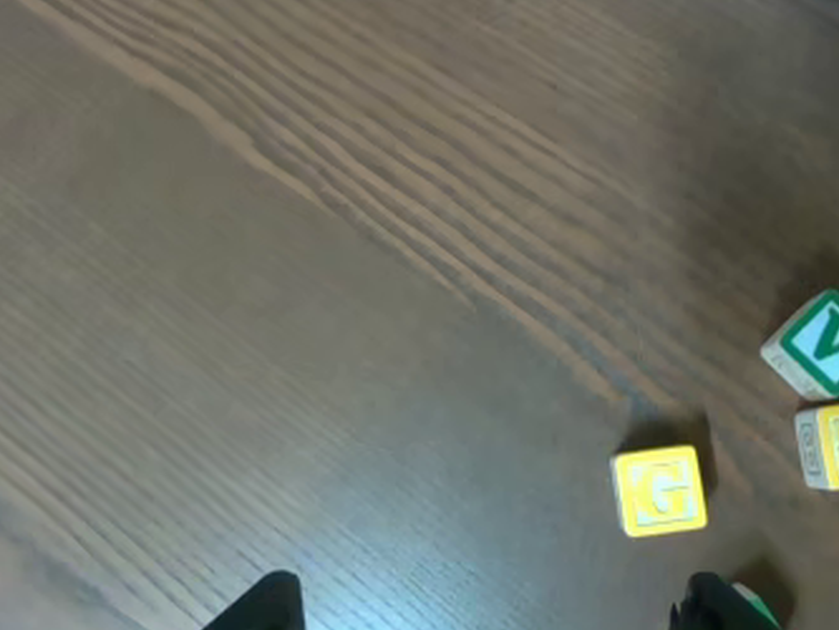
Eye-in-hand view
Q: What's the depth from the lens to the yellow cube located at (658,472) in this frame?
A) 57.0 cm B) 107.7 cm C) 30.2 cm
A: C
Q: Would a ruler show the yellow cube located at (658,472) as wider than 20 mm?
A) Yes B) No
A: A
